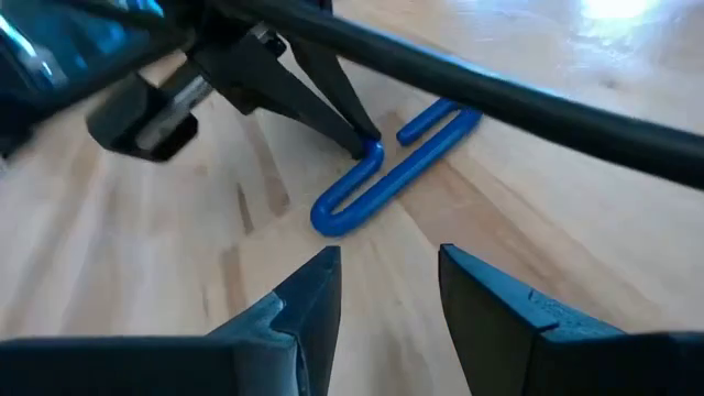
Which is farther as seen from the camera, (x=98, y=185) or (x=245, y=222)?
(x=98, y=185)

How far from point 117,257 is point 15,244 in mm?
121

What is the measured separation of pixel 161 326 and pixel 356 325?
0.093 meters

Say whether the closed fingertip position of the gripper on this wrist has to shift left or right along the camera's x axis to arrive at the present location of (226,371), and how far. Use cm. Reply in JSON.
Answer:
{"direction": "left", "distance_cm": 2.4}

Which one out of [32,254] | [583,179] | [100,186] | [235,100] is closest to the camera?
[583,179]

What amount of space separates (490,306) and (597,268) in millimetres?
63

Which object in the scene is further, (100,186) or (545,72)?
(100,186)

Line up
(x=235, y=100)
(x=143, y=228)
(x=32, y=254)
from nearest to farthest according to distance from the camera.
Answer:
(x=235, y=100) < (x=143, y=228) < (x=32, y=254)

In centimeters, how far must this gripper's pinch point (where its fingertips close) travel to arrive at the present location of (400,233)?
3.8

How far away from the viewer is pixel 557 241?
0.122 metres

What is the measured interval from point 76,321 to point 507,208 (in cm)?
21.3

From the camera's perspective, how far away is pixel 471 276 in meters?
0.081

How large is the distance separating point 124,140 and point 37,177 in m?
0.256

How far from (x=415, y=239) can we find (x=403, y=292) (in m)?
0.023

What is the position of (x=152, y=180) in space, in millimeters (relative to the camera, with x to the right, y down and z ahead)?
(-146, -13, 249)

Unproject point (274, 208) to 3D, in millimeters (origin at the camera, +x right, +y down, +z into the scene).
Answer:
(-44, 5, 184)

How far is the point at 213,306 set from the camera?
155mm

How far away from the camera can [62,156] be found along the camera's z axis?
34.2cm

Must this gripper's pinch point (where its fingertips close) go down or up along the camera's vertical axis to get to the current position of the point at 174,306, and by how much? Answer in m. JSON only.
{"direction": "down", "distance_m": 0.031}

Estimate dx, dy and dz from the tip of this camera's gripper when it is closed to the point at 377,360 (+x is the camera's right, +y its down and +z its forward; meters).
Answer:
(-0.005, 0.034, 0.007)

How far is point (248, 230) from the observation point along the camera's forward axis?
18.0cm

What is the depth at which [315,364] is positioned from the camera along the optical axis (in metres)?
0.071

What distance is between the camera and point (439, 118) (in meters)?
0.184

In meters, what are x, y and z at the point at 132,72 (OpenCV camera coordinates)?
(-0.286, -0.160, 0.444)

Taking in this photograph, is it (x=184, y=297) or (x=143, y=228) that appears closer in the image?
(x=184, y=297)

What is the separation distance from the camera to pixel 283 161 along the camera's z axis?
0.211 meters

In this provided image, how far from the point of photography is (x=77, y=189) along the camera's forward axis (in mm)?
282
